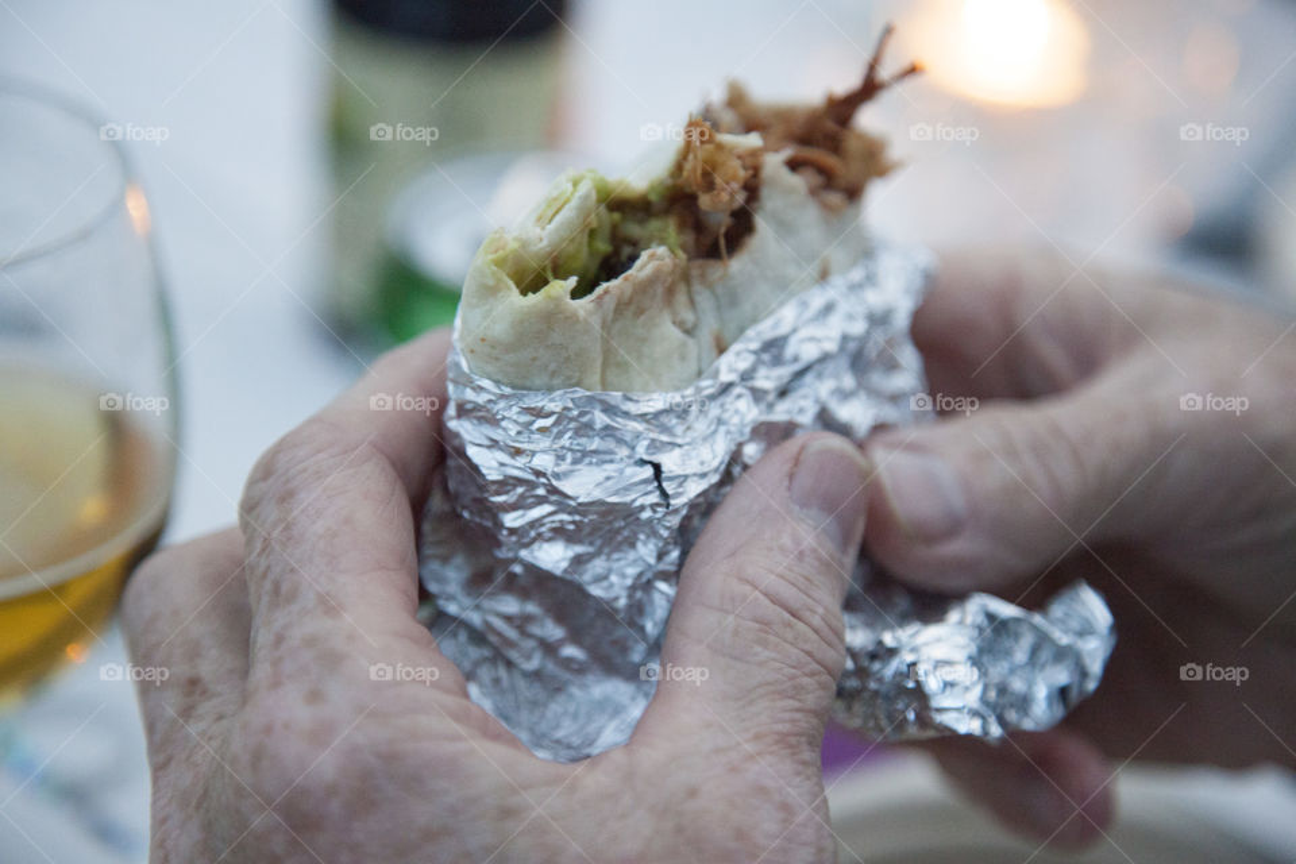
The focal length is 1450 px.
From the flour tortilla wrap at column 672, row 251, how far is the aluminum foil wrapper at column 641, row 498? Answer in meters. Answer in a sentence.
As the crow flies, the flour tortilla wrap at column 672, row 251 to the aluminum foil wrapper at column 641, row 498 is 0.037 m.
How far is the flour tortilla wrap from where the picture was taken? Answer in meters. Answer in a sentence.
The photo places the flour tortilla wrap at a depth of 0.211 m.
